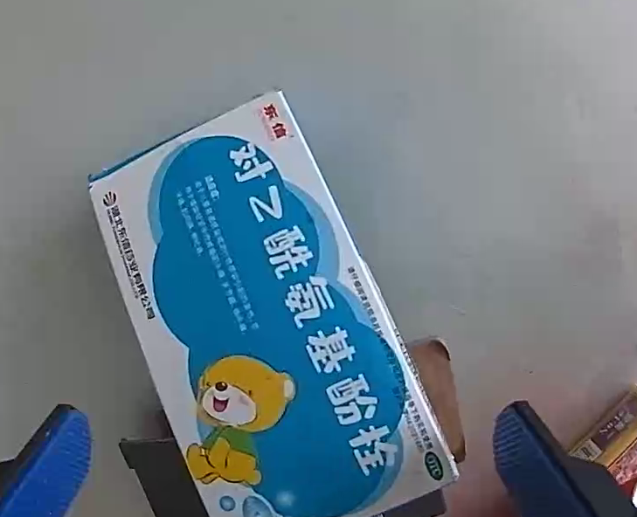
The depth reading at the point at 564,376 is 7 inches.
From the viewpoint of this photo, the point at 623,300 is 7 inches away.
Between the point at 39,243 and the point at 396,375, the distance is 5 inches.
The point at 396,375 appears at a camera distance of 5 inches.
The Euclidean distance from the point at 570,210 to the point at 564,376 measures 2 inches.
